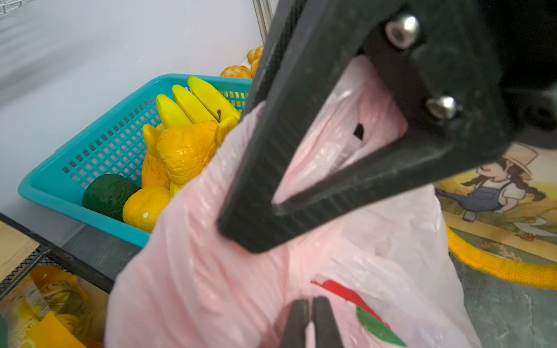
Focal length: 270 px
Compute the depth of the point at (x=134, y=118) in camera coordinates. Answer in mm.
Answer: Roughly 461 millimetres from the viewpoint.
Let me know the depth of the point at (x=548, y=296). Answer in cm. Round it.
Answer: 23 centimetres from the camera.
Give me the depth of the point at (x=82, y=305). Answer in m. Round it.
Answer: It's about 0.29 metres away.
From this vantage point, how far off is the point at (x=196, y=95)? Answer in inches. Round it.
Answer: Its depth is about 17 inches.
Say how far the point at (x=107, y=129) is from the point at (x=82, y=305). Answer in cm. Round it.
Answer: I'd say 24 centimetres.
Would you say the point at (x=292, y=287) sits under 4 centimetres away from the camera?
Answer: no
